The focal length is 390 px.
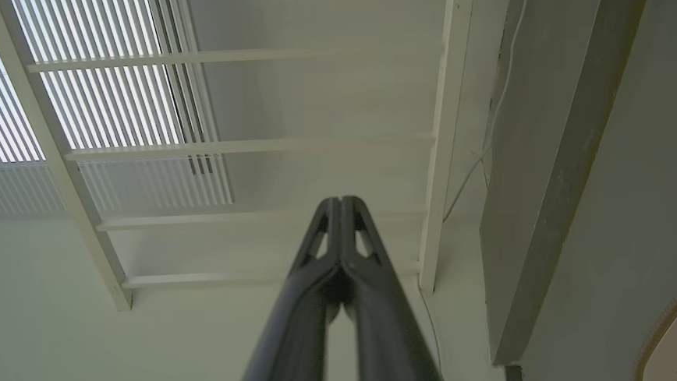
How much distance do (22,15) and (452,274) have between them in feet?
3.735

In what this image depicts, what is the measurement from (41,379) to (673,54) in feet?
4.848

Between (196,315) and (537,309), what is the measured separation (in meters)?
0.846

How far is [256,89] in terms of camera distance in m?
0.977

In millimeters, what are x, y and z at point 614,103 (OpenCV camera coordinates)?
(454, -144, 624)

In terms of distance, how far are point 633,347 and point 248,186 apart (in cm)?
89.8

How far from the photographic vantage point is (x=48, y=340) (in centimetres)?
99.4

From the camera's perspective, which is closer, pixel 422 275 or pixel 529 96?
pixel 529 96

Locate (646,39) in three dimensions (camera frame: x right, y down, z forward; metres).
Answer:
(0.453, -0.222, 0.550)

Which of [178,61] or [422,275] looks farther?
[422,275]

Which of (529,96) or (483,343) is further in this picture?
(483,343)

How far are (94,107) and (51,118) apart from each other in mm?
85

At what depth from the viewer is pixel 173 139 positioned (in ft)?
2.781

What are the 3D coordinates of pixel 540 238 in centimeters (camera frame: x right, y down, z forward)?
(40.8, 9.6, 78.4)

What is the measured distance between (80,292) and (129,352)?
21.7 cm

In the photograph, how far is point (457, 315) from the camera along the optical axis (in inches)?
40.88

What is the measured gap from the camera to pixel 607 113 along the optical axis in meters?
0.637

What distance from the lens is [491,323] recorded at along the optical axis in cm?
101.6

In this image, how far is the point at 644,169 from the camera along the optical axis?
57.4 centimetres

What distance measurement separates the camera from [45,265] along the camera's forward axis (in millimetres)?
1042

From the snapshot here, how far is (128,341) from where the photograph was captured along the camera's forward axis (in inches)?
39.14
